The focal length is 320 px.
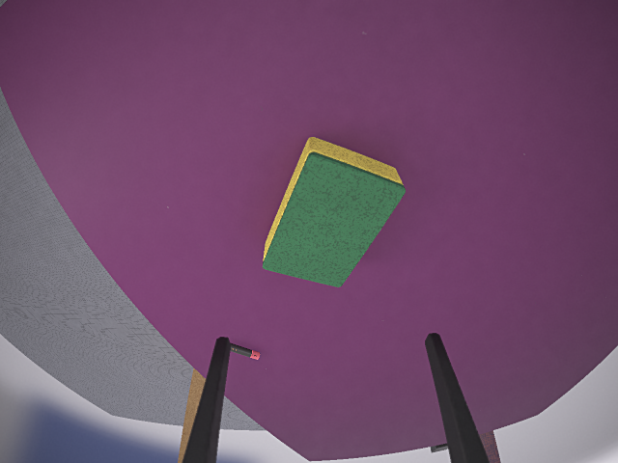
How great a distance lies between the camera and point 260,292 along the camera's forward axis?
0.314 m

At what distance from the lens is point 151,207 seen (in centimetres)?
24.2

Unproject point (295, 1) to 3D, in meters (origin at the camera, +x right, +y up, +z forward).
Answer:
(-0.008, 0.133, 0.148)

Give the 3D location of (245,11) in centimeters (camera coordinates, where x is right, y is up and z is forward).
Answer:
(-3.7, 12.9, 15.1)

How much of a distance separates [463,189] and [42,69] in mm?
347

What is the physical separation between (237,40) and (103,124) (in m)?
0.119

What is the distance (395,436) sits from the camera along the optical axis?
31.57 inches

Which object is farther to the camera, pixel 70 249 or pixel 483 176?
pixel 70 249

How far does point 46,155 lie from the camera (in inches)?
7.94

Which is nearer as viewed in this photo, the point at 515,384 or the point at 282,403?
the point at 282,403

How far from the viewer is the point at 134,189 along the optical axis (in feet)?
0.754

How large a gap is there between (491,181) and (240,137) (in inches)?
7.89

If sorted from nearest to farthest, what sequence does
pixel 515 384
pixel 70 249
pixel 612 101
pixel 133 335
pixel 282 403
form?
pixel 612 101
pixel 282 403
pixel 515 384
pixel 70 249
pixel 133 335

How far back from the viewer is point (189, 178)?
22.6cm

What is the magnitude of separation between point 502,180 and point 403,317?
19.6cm

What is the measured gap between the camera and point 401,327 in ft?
1.194

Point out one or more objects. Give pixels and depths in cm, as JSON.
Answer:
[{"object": "sponge", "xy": [330, 213], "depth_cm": 21.2}, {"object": "battery", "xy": [244, 351], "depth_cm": 38.2}]

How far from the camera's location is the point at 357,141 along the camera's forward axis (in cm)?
20.9
